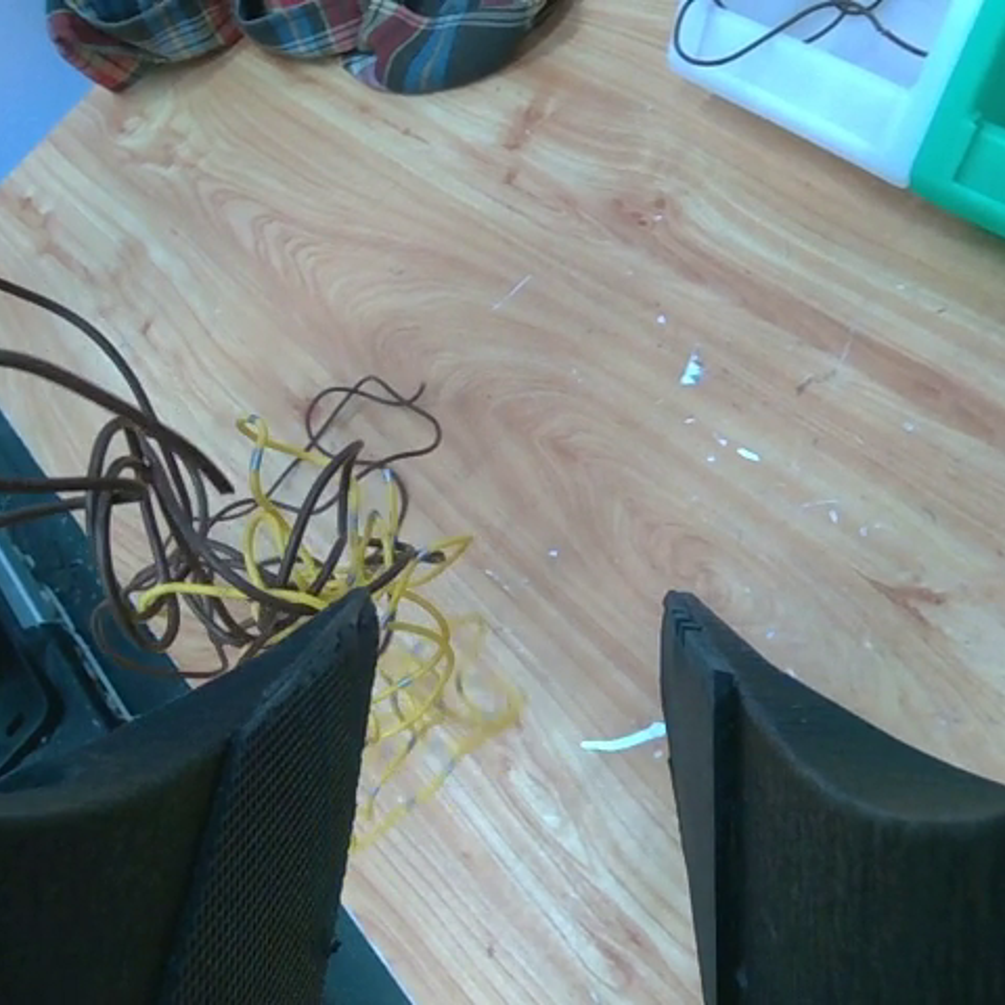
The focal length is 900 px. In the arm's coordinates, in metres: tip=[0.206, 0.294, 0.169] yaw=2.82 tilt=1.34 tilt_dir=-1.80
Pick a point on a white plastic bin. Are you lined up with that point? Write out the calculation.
White plastic bin: pixel (844, 88)
Going straight down, the gripper lands at: (710, 768)
Error right in the image ≈ 0.074 m
Error up in the image ≈ 0.221 m
Image right, in the arm's axes = (cos(yaw), sin(yaw)) = (cos(2.82), sin(2.82)) = (-0.949, 0.316)
Image up, in the arm's axes = (-sin(yaw), cos(yaw)) = (-0.316, -0.949)
Move = error right × image right + error up × image up = 0.074 × (-0.949, 0.316) + 0.221 × (-0.316, -0.949) = (-0.140, -0.186) m
New position = tip + move = (0.206, 0.294) + (-0.140, -0.186) = (0.066, 0.108) m
Distance to move = √((-0.140)² + (-0.186)²) = 0.233 m
Lined up (within 0.02 m)? 0.233 ≥ 0.02, so no
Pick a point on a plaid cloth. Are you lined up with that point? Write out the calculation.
Plaid cloth: pixel (419, 47)
Going straight down, the gripper lands at: (710, 768)
Error right in the image ≈ -0.117 m
Error up in the image ≈ 0.354 m
Image right, in the arm's axes = (cos(yaw), sin(yaw)) = (cos(2.82), sin(2.82)) = (-0.949, 0.316)
Image up, in the arm's axes = (-sin(yaw), cos(yaw)) = (-0.316, -0.949)
Move = error right × image right + error up × image up = -0.117 × (-0.949, 0.316) + 0.354 × (-0.316, -0.949) = (-0.001, -0.373) m
New position = tip + move = (0.206, 0.294) + (-0.001, -0.373) = (0.205, -0.079) m
Distance to move = √((-0.001)² + (-0.373)²) = 0.373 m
Lined up (within 0.02 m)? 0.373 ≥ 0.02, so no
